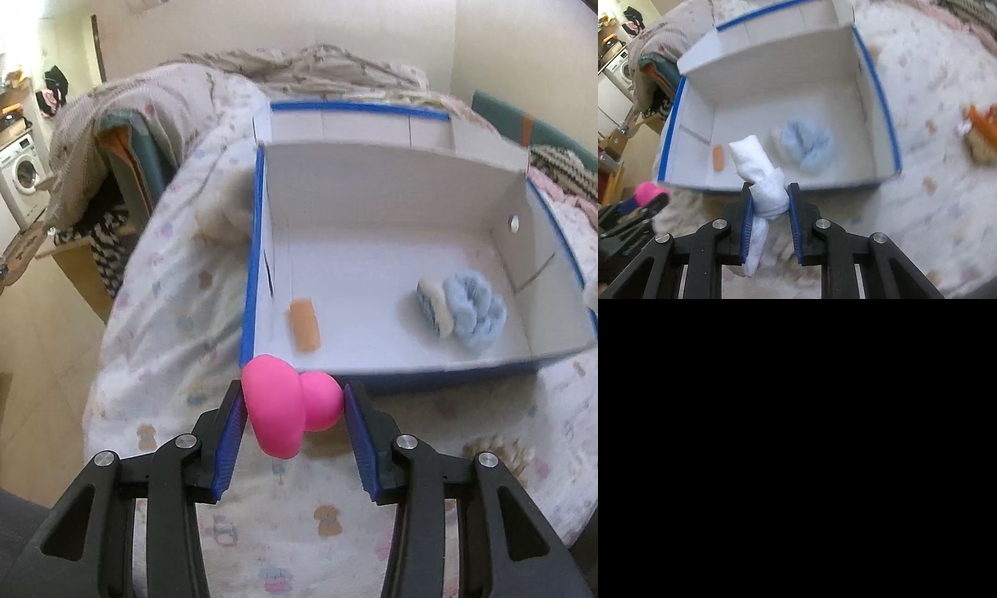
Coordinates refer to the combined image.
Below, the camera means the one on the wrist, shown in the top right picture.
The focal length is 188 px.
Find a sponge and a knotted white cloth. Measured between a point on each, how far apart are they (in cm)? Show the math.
Sponge: at (717, 158), depth ~ 37.2 cm
Knotted white cloth: at (760, 174), depth ~ 11.7 cm
Difference in the image plane ~ 10.4 cm
Depth difference = 37.2 - 11.7 = 25.5 cm
Total distance = sqrt(difference in the image plane**2 + depth difference**2) = sqrt(10.4**2 + 25.5**2) = 27.5 cm
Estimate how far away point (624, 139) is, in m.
1.758
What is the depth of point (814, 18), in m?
0.412
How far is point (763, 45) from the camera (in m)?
0.286
